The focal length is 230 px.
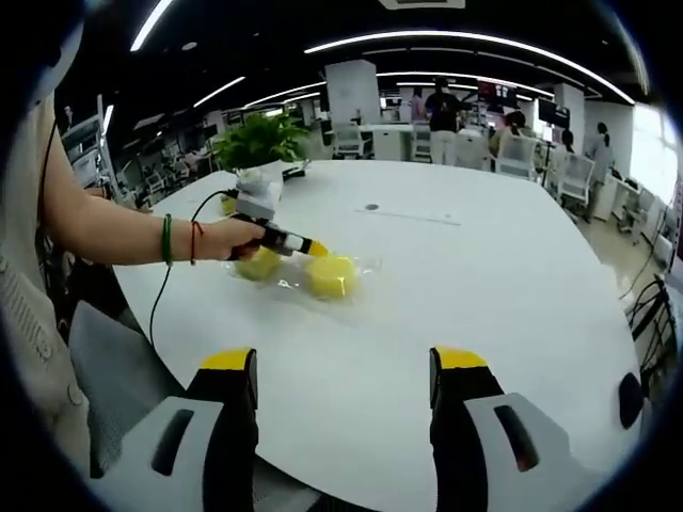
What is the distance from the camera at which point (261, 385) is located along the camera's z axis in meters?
0.240

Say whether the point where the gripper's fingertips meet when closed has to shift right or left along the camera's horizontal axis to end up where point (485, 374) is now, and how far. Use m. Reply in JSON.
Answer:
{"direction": "right", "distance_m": 0.047}

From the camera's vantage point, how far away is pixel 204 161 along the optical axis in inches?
175.91

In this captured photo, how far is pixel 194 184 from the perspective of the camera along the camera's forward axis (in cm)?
149.1

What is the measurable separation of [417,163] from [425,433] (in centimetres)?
109.9

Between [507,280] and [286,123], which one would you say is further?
[286,123]

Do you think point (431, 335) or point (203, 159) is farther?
point (203, 159)

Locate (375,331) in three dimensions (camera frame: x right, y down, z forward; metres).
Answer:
(0.044, 0.110, 0.300)

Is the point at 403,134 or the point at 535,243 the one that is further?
the point at 403,134

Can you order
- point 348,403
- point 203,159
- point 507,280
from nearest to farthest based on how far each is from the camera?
point 348,403 → point 507,280 → point 203,159

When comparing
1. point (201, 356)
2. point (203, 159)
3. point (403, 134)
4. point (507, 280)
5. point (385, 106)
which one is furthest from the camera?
point (385, 106)

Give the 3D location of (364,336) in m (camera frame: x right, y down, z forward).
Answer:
(0.029, 0.116, 0.294)

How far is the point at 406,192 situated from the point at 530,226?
1.369 ft

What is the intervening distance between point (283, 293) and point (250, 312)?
0.067 meters

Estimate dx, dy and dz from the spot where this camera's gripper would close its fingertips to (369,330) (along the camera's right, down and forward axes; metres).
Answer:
(0.026, 0.054, 0.174)

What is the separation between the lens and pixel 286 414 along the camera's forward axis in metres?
0.207

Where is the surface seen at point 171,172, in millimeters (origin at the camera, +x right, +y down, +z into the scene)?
(-4280, -1992, 4137)

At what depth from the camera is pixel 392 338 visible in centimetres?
28.5

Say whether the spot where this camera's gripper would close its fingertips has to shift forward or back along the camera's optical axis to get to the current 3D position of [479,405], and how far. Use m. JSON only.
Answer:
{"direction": "back", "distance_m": 0.077}

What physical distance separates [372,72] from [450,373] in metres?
6.301

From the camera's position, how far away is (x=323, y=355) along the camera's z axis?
0.276 meters

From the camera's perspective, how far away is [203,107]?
4.010 metres

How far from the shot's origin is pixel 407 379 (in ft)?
0.762

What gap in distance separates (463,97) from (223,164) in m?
6.120

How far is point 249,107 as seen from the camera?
177.39 inches

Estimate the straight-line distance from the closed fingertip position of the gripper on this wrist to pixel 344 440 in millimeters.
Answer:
154

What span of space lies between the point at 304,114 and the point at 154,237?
5.770 metres
